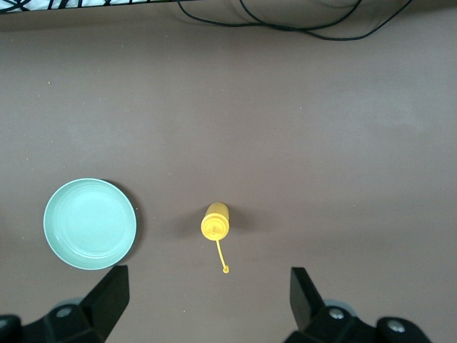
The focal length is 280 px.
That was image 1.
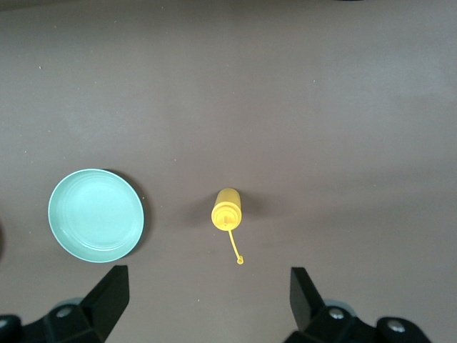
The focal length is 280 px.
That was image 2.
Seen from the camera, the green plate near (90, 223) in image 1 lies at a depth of 60.4 centimeters.
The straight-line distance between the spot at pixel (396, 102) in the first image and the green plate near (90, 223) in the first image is 71.8 centimeters.
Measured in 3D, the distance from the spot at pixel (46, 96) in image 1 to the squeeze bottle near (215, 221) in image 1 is 47.1 centimeters.
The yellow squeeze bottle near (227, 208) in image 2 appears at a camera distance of 42.8 centimeters.
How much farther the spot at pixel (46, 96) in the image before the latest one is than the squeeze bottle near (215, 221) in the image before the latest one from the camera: 13.7 centimeters.
